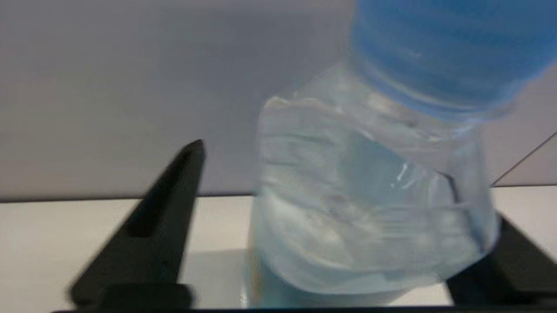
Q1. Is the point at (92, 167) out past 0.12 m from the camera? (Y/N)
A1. Y.

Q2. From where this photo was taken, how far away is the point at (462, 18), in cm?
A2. 13.3

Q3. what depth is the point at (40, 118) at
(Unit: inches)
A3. 5.5

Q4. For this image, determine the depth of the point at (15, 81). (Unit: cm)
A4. 12.4

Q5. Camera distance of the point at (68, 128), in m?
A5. 0.147

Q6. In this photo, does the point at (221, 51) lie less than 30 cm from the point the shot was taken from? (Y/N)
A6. Y.

